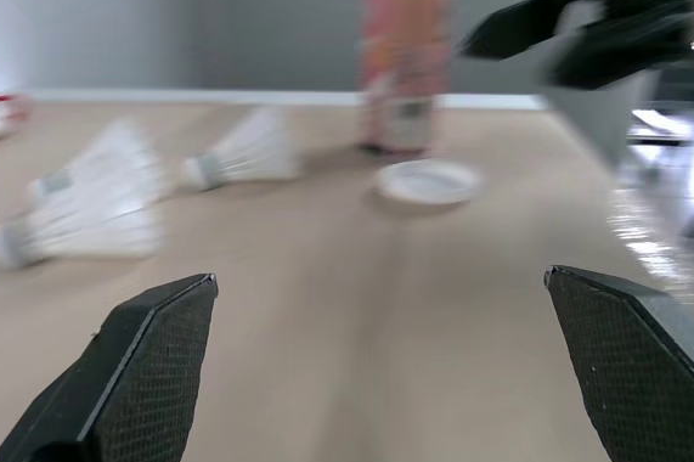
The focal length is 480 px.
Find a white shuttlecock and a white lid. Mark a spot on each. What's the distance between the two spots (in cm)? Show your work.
White shuttlecock: pixel (258, 152), depth ≈ 37.1 cm
White lid: pixel (433, 182), depth ≈ 36.3 cm
Difference across the image ≈ 13.7 cm
Depth difference = 37.1 − 36.3 = 0.8 cm
Total distance = √(difference across the image² + depth difference²) = √(13.7² + 0.8²) = 13.7 cm
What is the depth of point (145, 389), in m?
0.067
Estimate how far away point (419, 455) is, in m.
0.155
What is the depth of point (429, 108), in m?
0.428
